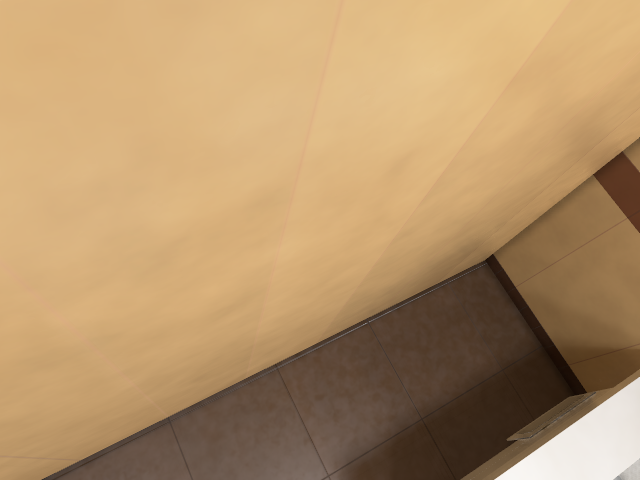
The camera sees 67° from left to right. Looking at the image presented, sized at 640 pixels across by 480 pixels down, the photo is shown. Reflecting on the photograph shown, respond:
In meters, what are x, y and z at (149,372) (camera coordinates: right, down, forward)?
(-0.386, 0.300, 1.093)

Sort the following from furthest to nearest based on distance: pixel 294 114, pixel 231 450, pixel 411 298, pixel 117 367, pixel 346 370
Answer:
pixel 411 298 > pixel 346 370 > pixel 231 450 > pixel 117 367 > pixel 294 114

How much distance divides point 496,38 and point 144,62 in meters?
0.389

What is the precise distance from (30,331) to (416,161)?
0.583 m

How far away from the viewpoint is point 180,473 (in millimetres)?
1762

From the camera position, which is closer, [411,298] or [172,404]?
[172,404]

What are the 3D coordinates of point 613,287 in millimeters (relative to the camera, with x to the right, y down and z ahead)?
(1081, 175, 1780)

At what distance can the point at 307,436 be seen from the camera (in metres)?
1.892

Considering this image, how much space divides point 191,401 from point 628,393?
1.486 meters

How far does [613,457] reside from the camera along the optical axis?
1458 millimetres

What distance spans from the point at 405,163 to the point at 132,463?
159.3 cm

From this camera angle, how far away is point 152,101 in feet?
1.203

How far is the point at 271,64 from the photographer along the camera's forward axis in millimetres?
395

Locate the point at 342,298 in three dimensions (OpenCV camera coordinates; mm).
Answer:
(67, 175, 1443)

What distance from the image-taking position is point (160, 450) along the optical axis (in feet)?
5.843

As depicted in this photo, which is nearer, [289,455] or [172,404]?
[172,404]

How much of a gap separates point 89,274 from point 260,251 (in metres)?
0.268

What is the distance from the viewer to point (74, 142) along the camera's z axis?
14.36 inches

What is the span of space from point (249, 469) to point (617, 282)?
1519mm

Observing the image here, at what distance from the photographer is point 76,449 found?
149.6cm

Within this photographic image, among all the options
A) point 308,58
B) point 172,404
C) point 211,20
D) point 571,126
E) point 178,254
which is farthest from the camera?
point 172,404

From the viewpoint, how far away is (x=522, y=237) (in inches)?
82.60

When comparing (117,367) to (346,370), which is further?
(346,370)
